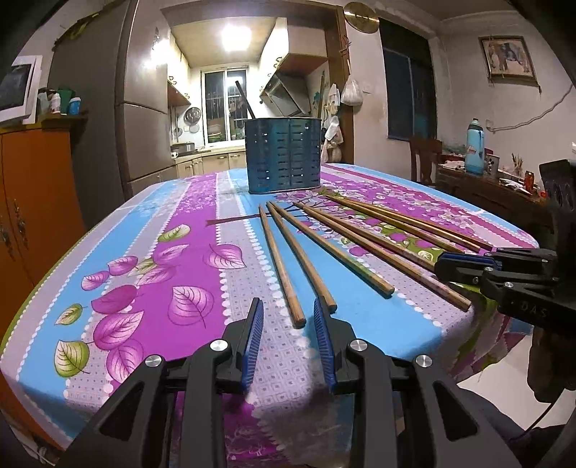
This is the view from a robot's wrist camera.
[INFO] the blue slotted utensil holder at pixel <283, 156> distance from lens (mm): 376
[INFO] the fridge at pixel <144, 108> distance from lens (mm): 743
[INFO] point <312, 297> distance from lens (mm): 145
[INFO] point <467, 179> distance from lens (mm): 797
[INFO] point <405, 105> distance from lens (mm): 1561
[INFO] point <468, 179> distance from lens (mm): 791
